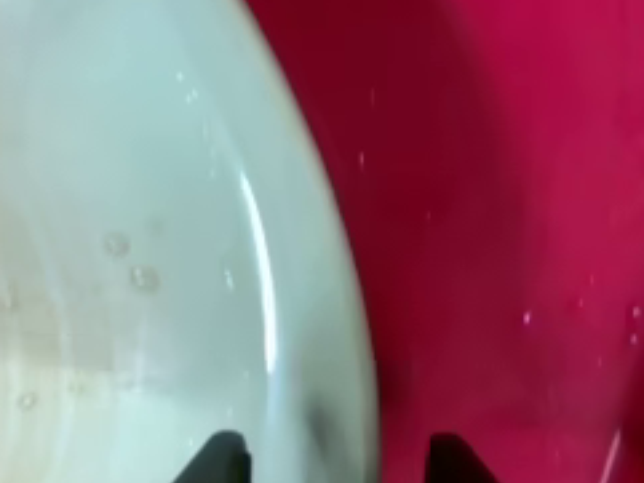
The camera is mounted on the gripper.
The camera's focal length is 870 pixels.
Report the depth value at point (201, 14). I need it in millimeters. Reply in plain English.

Along the camera's viewing axis, point (201, 14) is 93 millimeters out.

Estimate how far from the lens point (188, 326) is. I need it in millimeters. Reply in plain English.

From where the picture was taken, point (188, 326) is about 108 millimeters away.

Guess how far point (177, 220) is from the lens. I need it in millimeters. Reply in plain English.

From the lens, point (177, 220) is about 103 millimeters away.

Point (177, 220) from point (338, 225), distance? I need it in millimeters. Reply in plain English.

The distance separating point (177, 220) and point (338, 225) is roughly 19 millimeters.

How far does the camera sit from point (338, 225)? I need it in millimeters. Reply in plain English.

The camera sees point (338, 225) at a depth of 101 millimeters.

